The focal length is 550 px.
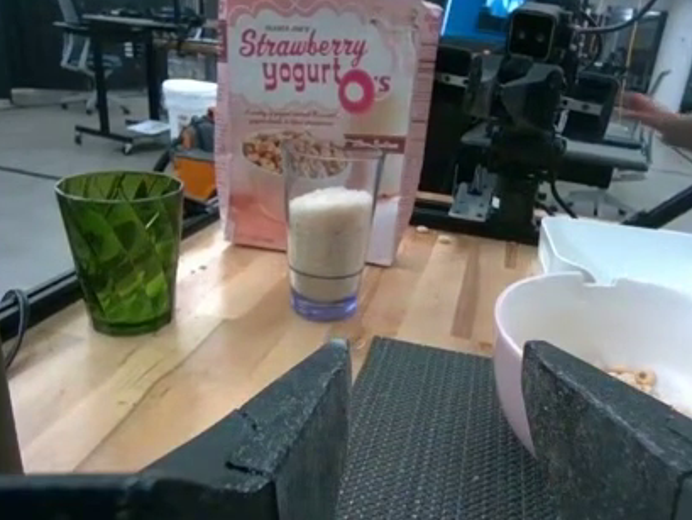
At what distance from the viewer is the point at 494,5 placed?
1073 millimetres

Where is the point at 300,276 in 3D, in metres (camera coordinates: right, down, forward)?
(-0.037, 0.015, 0.466)

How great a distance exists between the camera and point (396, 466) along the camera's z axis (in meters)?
0.319

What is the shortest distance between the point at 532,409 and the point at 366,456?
248 mm

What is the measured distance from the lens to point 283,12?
53.1cm

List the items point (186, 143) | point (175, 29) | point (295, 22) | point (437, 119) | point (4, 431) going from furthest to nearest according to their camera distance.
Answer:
point (175, 29) → point (186, 143) → point (437, 119) → point (295, 22) → point (4, 431)

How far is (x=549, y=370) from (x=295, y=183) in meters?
0.520

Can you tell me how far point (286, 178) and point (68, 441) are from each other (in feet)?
1.115

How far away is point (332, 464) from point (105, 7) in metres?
5.206

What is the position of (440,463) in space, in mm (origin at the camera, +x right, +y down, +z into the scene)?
(57, 122, 324)

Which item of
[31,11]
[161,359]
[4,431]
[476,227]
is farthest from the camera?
[31,11]

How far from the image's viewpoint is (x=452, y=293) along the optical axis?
548mm

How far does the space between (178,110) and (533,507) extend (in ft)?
12.637

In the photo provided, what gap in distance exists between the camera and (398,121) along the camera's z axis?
0.559m

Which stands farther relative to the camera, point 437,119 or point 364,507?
point 437,119

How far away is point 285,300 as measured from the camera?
0.512 metres

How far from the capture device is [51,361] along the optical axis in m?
0.404

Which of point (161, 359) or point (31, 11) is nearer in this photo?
point (161, 359)

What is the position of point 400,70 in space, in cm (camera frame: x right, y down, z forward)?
(5.4, -18.7, 54.0)

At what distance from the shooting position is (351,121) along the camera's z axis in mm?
563

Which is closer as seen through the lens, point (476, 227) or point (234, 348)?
point (234, 348)

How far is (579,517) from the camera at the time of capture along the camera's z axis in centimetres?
7.9

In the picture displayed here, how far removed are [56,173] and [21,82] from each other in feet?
7.921
